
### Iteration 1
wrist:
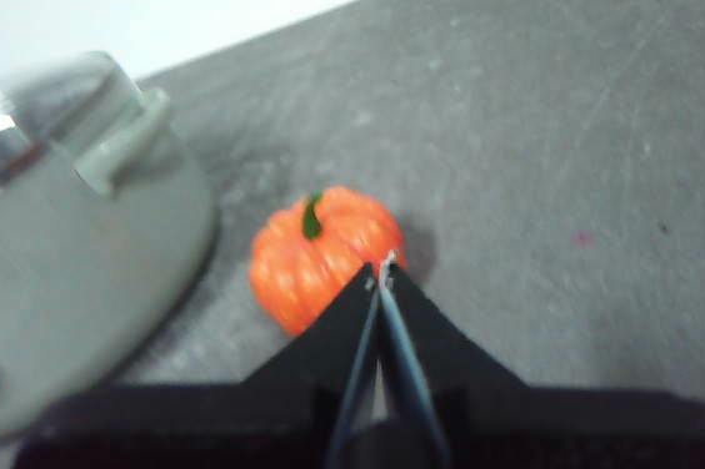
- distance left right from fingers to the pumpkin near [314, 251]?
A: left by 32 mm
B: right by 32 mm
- A

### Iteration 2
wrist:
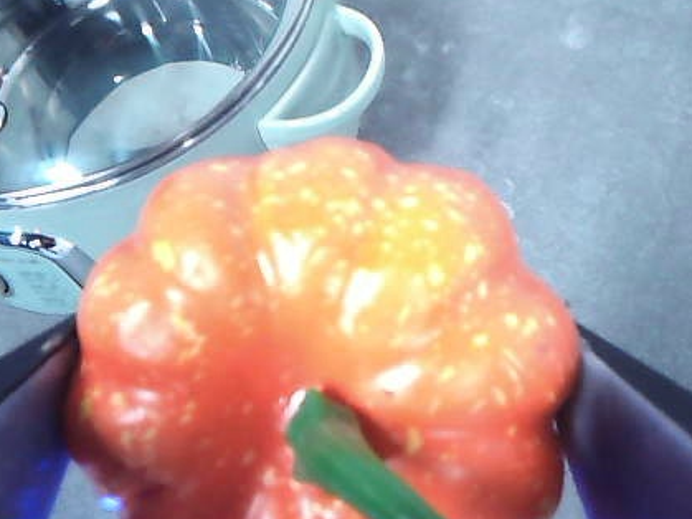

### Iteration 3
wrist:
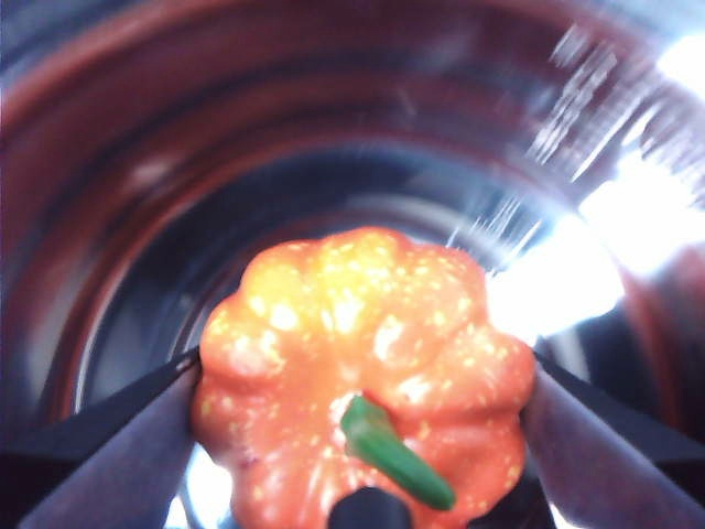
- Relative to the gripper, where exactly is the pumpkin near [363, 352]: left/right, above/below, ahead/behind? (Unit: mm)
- Right by 1 mm, up by 18 mm, back by 26 mm
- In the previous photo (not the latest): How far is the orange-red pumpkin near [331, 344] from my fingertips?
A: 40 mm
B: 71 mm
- A
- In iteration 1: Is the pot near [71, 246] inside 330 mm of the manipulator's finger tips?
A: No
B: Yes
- B
